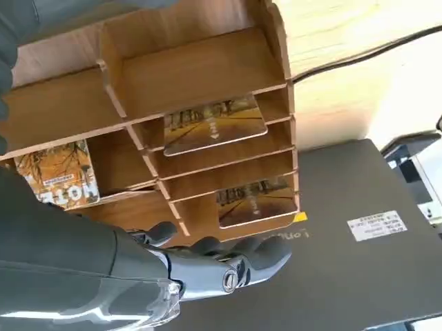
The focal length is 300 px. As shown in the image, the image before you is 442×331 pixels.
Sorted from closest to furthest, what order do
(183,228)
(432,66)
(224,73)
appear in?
(224,73) → (183,228) → (432,66)

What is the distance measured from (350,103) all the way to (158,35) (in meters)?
0.27

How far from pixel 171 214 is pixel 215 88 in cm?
14.2

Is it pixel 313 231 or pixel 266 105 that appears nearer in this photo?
pixel 266 105

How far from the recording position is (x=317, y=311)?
333 millimetres

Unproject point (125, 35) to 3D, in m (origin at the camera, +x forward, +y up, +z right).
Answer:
(0.196, 0.086, -0.064)

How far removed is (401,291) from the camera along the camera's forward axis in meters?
0.34

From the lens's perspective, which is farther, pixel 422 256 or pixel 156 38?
pixel 422 256

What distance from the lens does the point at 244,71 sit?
18.7 centimetres

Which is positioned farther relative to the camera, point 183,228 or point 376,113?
point 376,113

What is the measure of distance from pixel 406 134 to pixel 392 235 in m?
0.22

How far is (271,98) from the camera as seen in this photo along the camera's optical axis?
207 mm

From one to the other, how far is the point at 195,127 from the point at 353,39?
0.19 meters

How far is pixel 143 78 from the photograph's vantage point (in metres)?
0.20

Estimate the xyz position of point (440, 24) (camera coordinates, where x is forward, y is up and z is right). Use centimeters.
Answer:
(27.9, 12.9, 20.0)

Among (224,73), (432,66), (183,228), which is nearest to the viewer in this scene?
(224,73)

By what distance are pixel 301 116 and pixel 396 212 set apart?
177 millimetres

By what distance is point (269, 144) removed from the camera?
0.709 feet

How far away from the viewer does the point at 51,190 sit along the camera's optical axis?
0.683ft

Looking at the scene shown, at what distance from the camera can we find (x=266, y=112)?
0.662 feet

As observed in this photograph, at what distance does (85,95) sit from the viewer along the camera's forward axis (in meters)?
0.20

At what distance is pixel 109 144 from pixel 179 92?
0.08 metres

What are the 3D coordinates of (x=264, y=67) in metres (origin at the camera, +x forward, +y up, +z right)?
(0.187, 0.061, 0.027)
